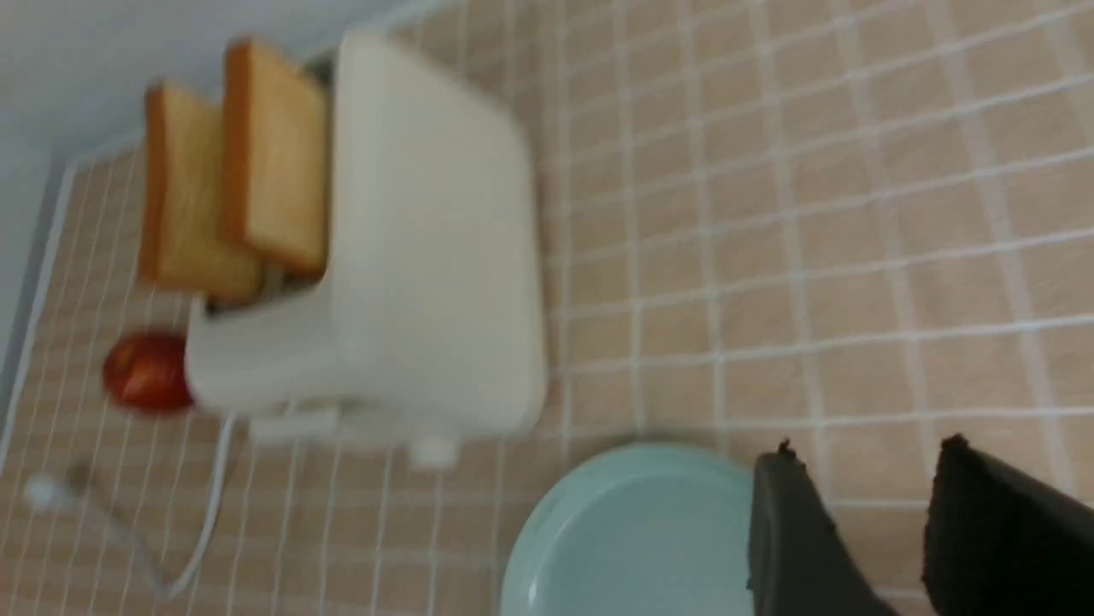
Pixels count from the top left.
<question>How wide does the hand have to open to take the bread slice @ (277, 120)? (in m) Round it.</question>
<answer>0.05 m</answer>
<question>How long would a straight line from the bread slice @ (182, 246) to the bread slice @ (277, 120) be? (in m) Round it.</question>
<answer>0.07 m</answer>
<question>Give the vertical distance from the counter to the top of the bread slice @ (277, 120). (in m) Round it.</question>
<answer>0.21 m</answer>
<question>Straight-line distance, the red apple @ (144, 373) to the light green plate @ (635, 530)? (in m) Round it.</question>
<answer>0.43 m</answer>
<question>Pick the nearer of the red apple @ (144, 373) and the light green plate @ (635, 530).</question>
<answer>the light green plate</answer>
